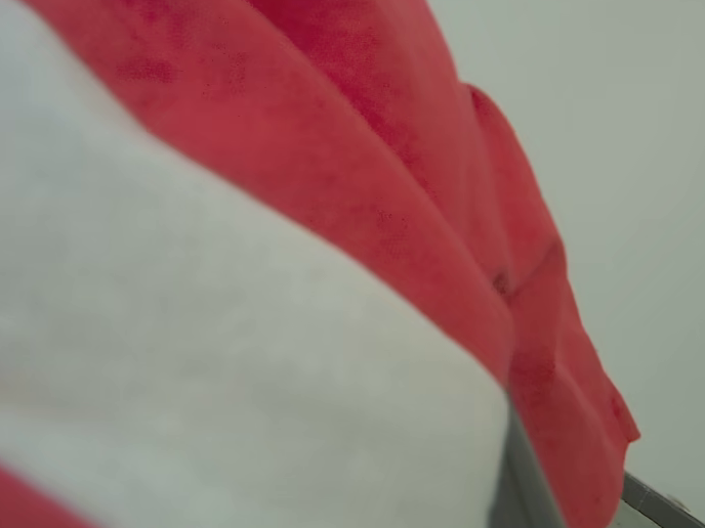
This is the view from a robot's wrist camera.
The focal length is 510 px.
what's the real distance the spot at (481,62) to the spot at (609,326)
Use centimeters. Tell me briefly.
From the spot at (481,62) to the spot at (609,326) it is 33.2 cm.
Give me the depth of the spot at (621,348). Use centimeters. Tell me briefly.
From where the picture was taken, the spot at (621,348) is about 52.6 cm away.
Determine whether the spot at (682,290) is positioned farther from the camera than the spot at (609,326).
nope
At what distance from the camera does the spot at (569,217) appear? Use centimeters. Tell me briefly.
Along the camera's viewing axis, the spot at (569,217) is 53.6 cm out.
